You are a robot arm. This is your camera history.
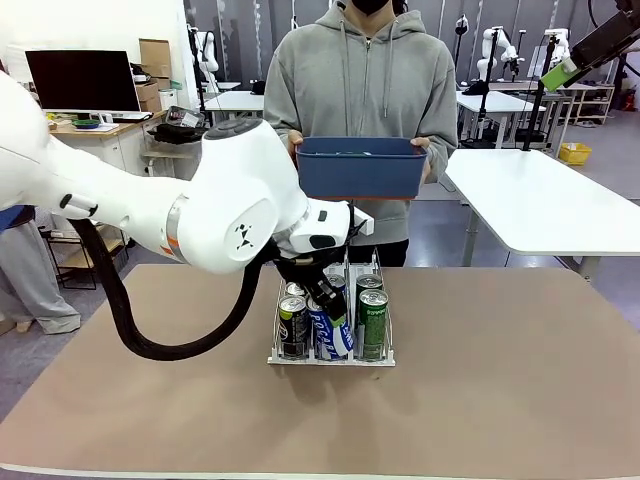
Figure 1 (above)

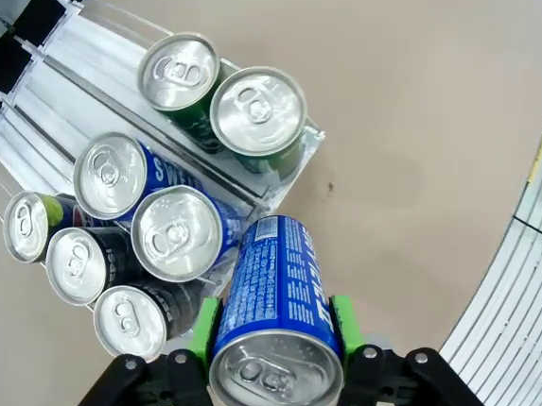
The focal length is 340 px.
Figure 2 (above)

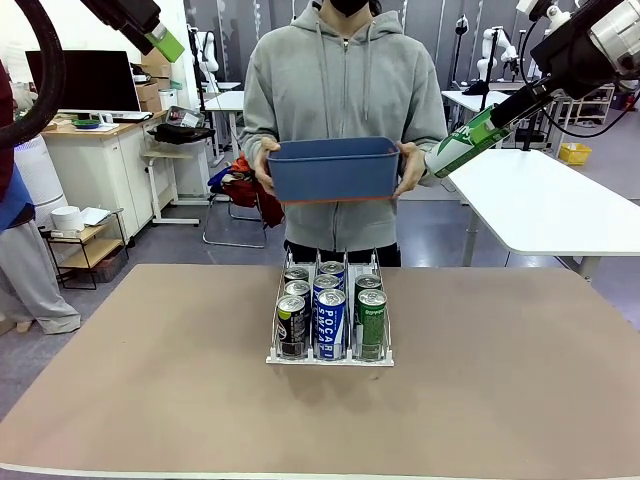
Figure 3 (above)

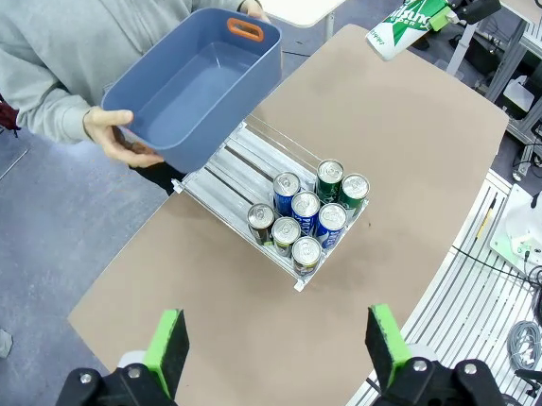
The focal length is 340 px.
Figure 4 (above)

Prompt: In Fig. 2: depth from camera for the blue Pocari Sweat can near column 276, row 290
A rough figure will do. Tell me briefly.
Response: 13 cm from the camera.

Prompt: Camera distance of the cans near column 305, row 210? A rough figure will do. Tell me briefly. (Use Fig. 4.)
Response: Roughly 60 cm.

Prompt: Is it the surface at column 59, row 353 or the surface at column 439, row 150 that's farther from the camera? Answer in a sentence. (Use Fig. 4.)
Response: The surface at column 59, row 353 is deeper.

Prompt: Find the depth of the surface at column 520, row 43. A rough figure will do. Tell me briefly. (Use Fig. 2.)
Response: 32 cm, roughly.

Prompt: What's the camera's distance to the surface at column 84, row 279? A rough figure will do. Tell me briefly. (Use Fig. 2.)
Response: Roughly 20 cm from the viewpoint.

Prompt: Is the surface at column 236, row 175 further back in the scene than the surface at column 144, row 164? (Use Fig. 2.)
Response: yes

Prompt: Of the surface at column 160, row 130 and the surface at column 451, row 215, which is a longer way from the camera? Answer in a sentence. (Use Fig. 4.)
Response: The surface at column 451, row 215 is farther.

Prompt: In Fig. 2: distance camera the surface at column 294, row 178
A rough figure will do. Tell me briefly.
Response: Looks like 31 cm.

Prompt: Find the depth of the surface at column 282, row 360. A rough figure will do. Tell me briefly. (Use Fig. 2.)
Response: Approximately 11 cm.

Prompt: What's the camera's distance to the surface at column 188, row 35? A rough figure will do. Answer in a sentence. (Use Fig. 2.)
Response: It's about 19 cm away.

